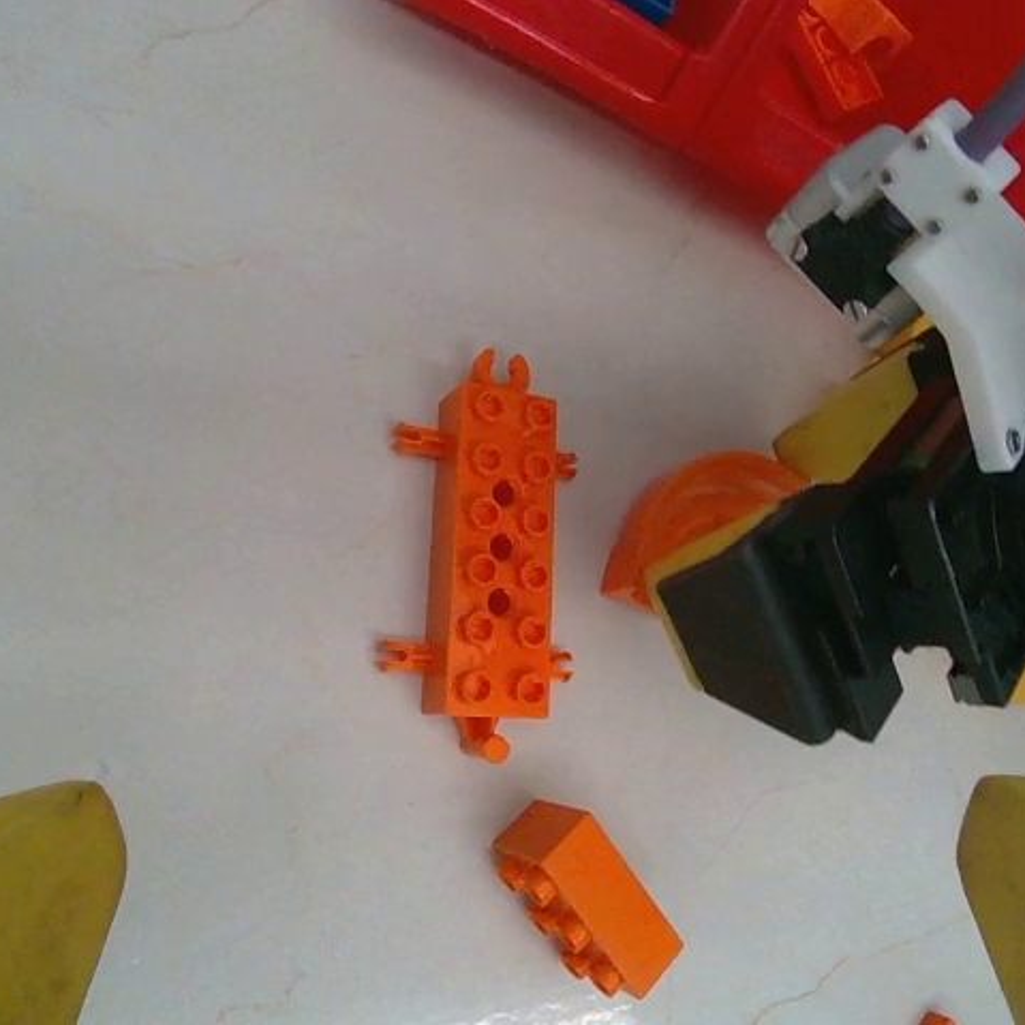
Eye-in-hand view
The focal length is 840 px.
Prompt: How much is the width of the orange brick at [555, 854]? No need to be exact. Spell it out.
Response: Thirty millimetres

Prompt: Give the true size of the orange brick at [555, 854] along its longest axis. No need to be exact. Spell it out.
Response: Fifty-six millimetres

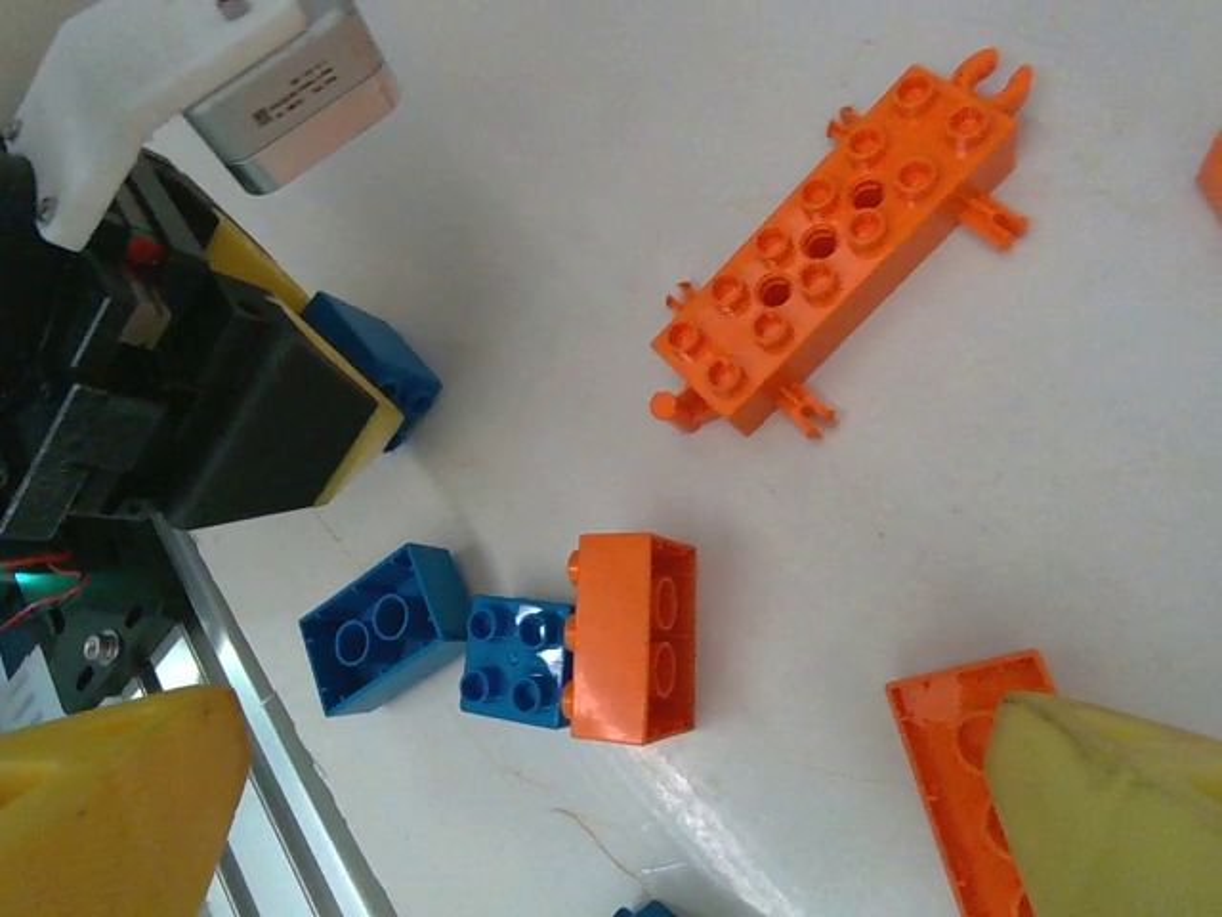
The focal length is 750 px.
Prompt: How much is the width of the blue lego at [392, 625]? No need to be exact. Spell it out.
Response: Thirty-four millimetres

Prompt: Give the true size of the blue lego at [392, 625] along its longest axis. No need to be exact. Spell it out.
Response: Fifty-two millimetres

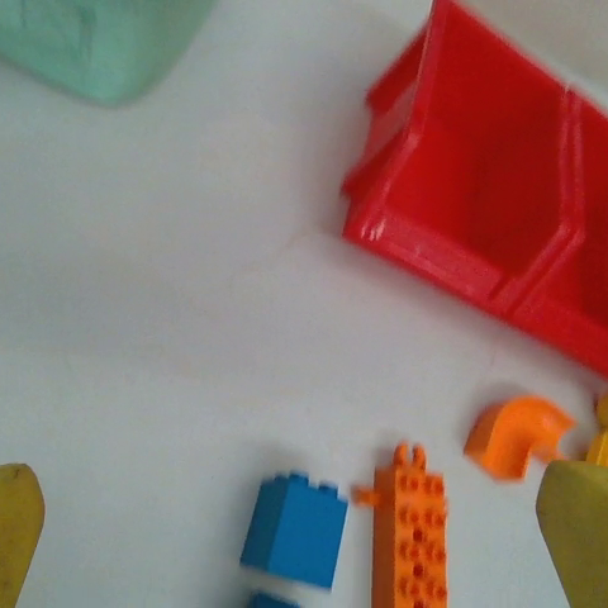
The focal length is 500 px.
Prompt: How much is the width of the studded blue lego at [293, 544]? No need to be exact. Spell it out.
Response: Forty-two millimetres

